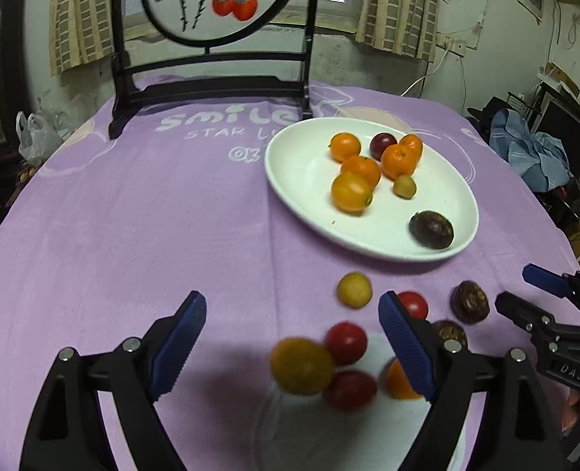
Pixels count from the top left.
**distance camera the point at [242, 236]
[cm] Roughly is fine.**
22 cm

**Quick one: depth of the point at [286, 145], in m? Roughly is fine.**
0.29 m

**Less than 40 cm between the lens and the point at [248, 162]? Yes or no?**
Yes

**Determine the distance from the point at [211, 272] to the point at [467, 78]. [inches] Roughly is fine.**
56 in

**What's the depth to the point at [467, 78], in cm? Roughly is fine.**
87 cm

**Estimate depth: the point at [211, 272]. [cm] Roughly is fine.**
20 cm

